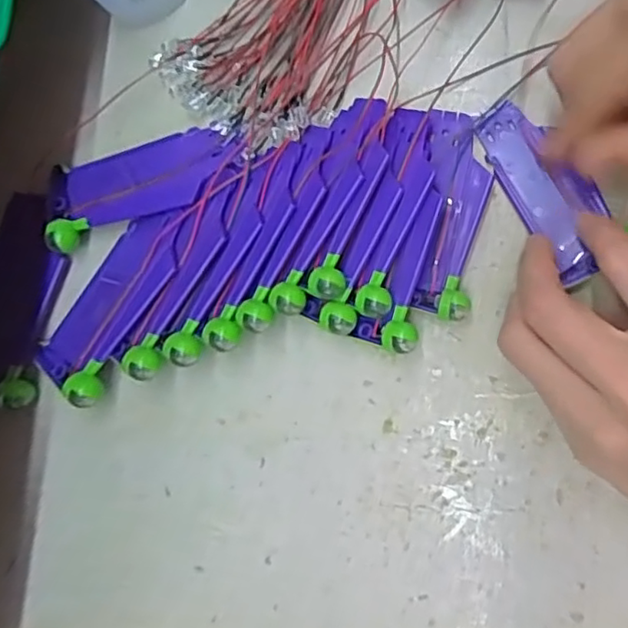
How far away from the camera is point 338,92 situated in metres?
0.270

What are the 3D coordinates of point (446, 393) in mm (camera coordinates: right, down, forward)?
(58, 31, 257)

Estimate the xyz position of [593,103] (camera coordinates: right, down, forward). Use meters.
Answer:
(0.104, -0.078, 0.198)

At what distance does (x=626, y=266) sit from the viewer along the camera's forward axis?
195mm

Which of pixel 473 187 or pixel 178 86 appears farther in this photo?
pixel 178 86

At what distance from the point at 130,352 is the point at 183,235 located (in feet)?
0.167

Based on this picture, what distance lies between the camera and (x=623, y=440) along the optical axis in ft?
0.614

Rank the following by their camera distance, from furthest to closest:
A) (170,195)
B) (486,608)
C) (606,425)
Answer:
(170,195) → (486,608) → (606,425)

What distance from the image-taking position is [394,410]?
263 mm

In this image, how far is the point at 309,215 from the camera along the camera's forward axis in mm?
257

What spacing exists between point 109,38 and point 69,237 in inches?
3.93

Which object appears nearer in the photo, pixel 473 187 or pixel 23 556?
pixel 473 187

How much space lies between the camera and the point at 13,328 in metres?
0.304

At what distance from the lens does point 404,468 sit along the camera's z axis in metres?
0.261

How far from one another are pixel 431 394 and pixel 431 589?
0.072 m

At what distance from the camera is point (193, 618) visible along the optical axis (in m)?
0.280

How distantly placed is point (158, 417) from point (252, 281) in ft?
0.239

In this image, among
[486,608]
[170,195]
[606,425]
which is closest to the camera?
[606,425]

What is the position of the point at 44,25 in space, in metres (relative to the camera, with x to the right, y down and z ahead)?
(-0.132, -0.149, 0.321)

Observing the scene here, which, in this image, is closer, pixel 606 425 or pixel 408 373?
pixel 606 425

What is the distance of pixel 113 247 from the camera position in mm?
296

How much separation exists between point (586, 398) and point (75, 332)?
0.697 ft

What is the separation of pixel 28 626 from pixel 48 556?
2.4cm
